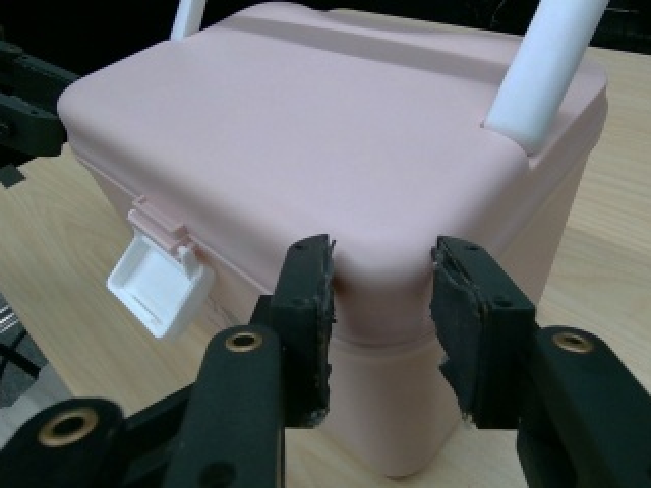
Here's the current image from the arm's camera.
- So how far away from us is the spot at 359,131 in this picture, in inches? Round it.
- approximately 6 in
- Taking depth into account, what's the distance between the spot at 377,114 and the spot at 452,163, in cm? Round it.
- approximately 5 cm
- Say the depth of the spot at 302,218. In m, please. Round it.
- approximately 0.11 m
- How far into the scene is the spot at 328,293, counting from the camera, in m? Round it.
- approximately 0.08 m
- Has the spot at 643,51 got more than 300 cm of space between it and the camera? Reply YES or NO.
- NO
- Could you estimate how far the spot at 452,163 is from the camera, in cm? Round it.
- approximately 12 cm
